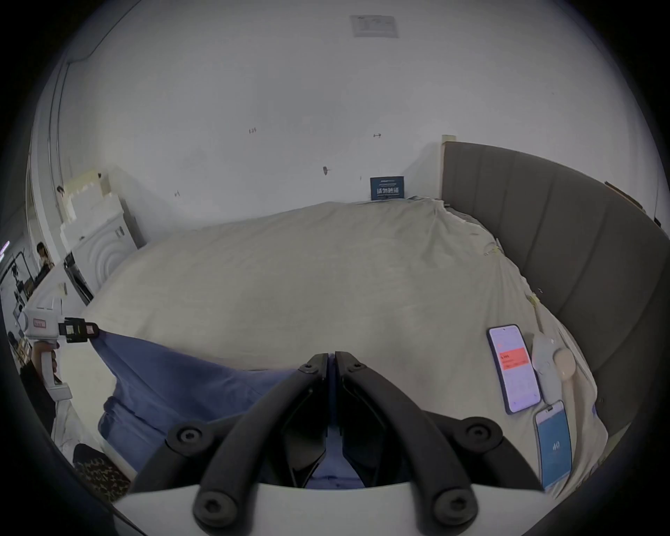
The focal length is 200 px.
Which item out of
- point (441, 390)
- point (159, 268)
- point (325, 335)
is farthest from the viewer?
point (159, 268)

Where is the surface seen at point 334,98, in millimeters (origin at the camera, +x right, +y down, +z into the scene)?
(-3, -797, 704)

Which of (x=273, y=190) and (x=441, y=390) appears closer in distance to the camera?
(x=441, y=390)

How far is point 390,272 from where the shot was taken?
461 millimetres

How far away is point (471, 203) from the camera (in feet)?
1.92

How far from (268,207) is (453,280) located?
3.210 ft

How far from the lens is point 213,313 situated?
0.42m

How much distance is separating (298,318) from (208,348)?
0.21 metres

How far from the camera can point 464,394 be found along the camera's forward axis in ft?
0.71

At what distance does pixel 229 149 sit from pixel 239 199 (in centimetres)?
30.0

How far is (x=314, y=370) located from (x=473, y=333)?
0.34 metres

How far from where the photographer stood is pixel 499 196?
424 millimetres

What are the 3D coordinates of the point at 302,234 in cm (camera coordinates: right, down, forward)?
(-12.1, -12.2, 70.0)

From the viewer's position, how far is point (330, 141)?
83.7 cm

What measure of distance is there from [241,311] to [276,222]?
0.53 m

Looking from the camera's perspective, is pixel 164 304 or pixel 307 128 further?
pixel 307 128

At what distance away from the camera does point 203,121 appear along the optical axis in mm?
726

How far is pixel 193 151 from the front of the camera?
822 millimetres

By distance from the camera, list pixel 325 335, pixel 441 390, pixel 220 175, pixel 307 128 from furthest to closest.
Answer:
pixel 220 175 > pixel 307 128 > pixel 325 335 > pixel 441 390

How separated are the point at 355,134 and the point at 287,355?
3.123ft

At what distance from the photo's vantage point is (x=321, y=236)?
2.194 ft

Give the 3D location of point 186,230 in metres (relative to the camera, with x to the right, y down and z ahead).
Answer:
(-1.043, -0.267, 1.120)

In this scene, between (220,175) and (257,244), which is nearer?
(257,244)
